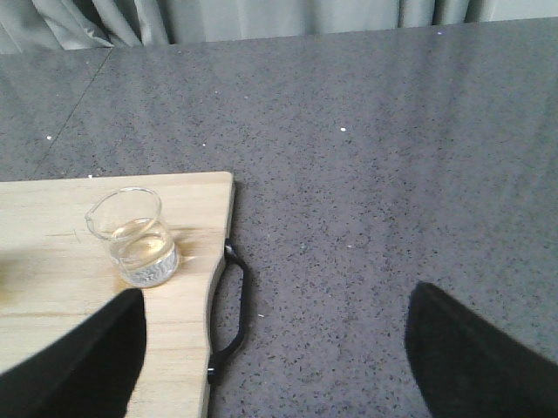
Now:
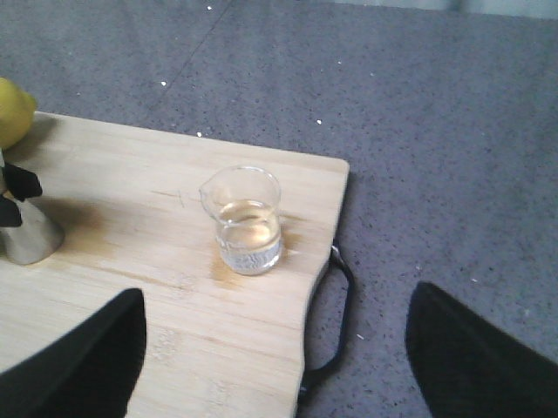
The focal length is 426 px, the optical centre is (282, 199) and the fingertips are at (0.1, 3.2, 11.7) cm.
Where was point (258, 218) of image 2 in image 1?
[150, 234]
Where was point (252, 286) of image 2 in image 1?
[154, 295]
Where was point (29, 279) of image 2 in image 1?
out of view
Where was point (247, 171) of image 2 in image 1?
[127, 192]
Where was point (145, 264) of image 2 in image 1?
[47, 301]
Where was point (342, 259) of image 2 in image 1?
[236, 254]
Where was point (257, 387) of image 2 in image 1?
[168, 378]
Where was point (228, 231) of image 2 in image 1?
[122, 250]
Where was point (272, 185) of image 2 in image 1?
[152, 199]
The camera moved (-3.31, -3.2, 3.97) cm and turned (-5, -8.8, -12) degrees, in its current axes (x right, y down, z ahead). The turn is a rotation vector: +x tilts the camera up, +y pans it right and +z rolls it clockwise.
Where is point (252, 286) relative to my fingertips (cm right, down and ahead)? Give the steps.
Same point in image 1: (154, 295)
Lens distortion: small
With the camera's turn undone = (154, 295) rotated by (5, 8.8, 12) degrees = (211, 234)
Shift in y = 234 - 286 = -52 px
Pixels from centre = 234 - 199 = 35 px
Depth = (focal length * move down - pixels from centre * move ahead) / shift = (426 * (-3.2) - 35 * 3.97) / (-52) = (-1363.2 - 138.95) / (-52) = -1502.15 / (-52) = 28.9 cm
Right of the camera = (x - centre x) * depth / focal length = (252 - 282) * 28.9 / 426 = -2.0 cm
Down from the camera = (y - centre y) * depth / focal length = (286 - 199) * 28.9 / 426 = 5.9 cm
From the fingertips = (right, down, depth) - fingertips = (-2.0, 5.9, 28.9) - (0.1, 3.2, 11.7) = (-2.1, 2.7, 17.2) cm
Between the fingers? no
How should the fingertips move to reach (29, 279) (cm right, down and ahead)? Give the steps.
Same point in image 1: out of view, so can't triangulate
Depth: about 29.8 cm
Right of the camera: about -17.5 cm
Down from the camera: about 5.5 cm
From the fingertips = (right, down, depth) - fingertips = (-17.5, 5.5, 29.8) - (0.1, 3.2, 11.7) = (-17.6, 2.3, 18.1) cm
Between the fingers? no
